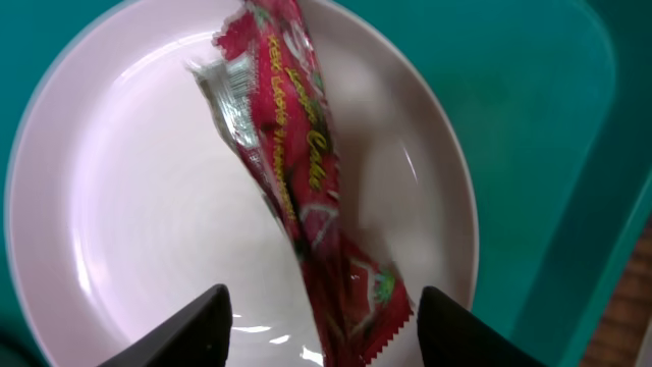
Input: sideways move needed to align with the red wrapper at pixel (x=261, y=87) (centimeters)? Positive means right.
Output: -2.0
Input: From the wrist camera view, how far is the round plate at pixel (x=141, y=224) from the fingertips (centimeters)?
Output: 10.3
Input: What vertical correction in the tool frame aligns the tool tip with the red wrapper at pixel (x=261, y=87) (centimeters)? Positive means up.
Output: 5.5
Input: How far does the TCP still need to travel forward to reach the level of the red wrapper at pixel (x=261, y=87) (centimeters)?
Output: 3.7
